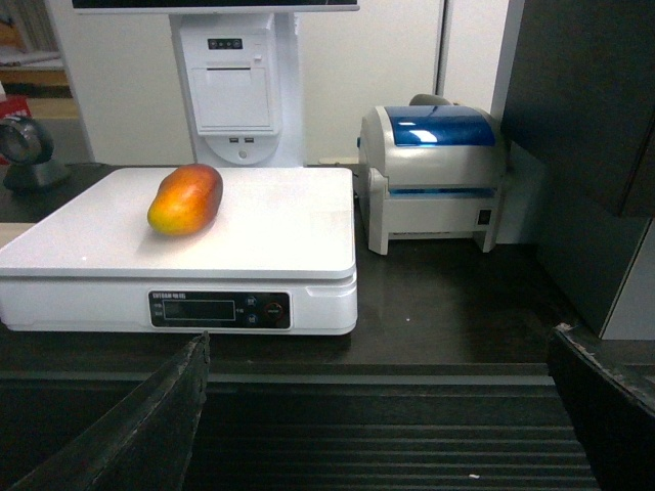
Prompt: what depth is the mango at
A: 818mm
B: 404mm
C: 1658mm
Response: B

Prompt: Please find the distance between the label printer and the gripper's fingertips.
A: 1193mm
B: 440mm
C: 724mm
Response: B

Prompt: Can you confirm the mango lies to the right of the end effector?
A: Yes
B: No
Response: B

